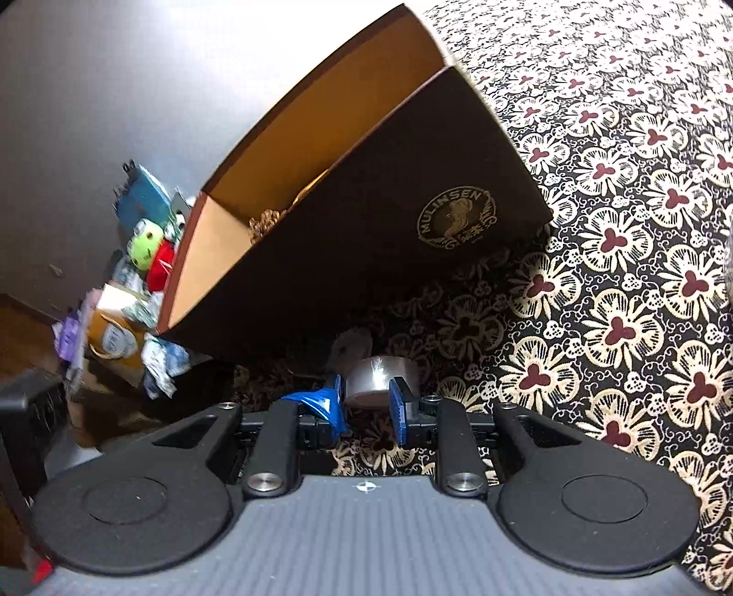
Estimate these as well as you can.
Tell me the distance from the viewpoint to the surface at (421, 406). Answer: 10.0 cm.
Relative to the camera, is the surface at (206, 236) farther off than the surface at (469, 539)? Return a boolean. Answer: True
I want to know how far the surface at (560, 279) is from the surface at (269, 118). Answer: 30.8 cm.
